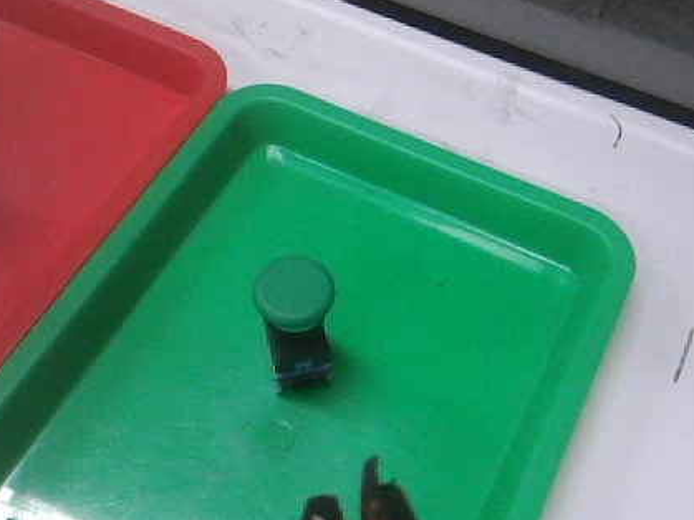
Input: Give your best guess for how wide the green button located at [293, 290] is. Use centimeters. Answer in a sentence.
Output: From the image, the width of the green button located at [293, 290] is estimated at 3.6 centimeters.
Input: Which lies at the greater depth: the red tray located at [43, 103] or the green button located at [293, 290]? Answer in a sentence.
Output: Out of the red tray located at [43, 103] and the green button located at [293, 290], the one further from the camera is the red tray.
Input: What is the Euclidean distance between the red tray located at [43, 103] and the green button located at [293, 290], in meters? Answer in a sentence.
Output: Measured point to point, the red tray located at [43, 103] and the green button located at [293, 290] are 0.256 meters apart.
